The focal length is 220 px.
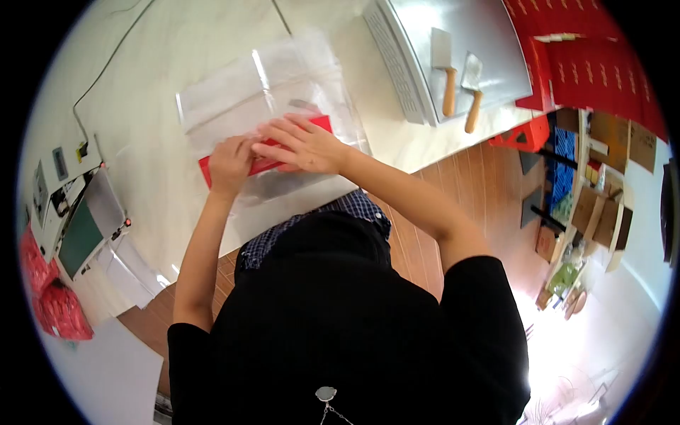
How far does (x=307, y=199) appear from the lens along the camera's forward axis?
0.535 meters

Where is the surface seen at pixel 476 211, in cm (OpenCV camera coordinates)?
(109.8, -2.2, 163.2)

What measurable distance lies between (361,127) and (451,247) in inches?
13.60

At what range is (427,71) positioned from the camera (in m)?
0.329

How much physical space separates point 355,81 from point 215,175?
14.34 inches

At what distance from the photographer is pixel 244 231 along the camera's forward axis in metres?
0.550

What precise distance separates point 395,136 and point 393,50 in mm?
217

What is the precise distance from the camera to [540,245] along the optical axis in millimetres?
2186

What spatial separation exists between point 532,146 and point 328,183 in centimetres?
133.2

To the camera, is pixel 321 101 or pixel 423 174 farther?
pixel 423 174

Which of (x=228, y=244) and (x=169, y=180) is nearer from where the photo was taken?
(x=169, y=180)

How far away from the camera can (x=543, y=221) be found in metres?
1.992

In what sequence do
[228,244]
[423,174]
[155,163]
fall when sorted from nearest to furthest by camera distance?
[155,163] < [228,244] < [423,174]

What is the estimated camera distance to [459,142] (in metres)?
0.566

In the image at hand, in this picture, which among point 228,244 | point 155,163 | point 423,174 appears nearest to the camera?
point 155,163

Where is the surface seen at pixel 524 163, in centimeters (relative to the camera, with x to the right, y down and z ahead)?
(167.5, -47.7, 152.3)

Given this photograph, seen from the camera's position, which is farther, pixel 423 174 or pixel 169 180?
pixel 423 174

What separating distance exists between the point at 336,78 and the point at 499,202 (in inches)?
76.39

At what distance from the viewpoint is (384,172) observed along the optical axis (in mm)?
329

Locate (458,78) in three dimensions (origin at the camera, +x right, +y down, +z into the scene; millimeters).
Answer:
(231, -280, 346)

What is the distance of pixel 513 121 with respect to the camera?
22.00 inches

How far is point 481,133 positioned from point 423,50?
383mm

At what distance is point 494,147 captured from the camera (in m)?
1.387
